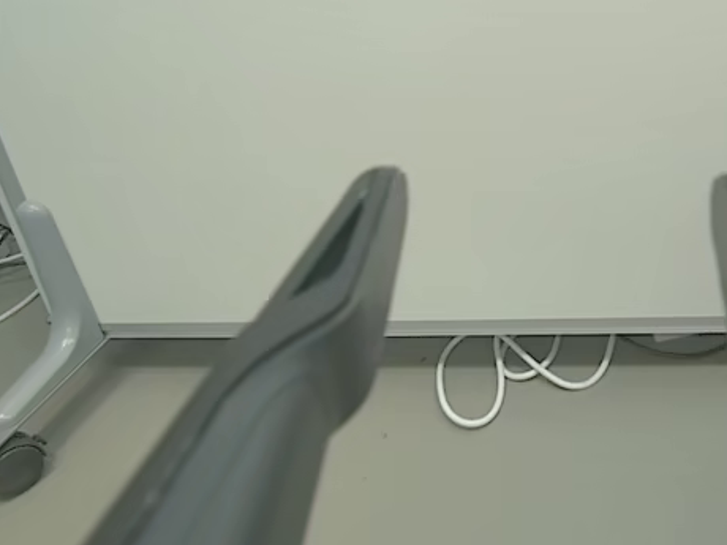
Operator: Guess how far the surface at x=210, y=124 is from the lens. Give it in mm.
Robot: Approx. 830 mm
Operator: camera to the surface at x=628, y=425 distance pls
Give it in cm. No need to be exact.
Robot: Approx. 79 cm
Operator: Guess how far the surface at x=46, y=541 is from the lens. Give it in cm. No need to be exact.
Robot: Approx. 88 cm
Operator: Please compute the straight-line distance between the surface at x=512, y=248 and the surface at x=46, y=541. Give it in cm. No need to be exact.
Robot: Approx. 53 cm
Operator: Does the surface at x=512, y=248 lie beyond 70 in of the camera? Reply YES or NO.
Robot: NO
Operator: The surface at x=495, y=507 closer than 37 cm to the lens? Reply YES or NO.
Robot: NO
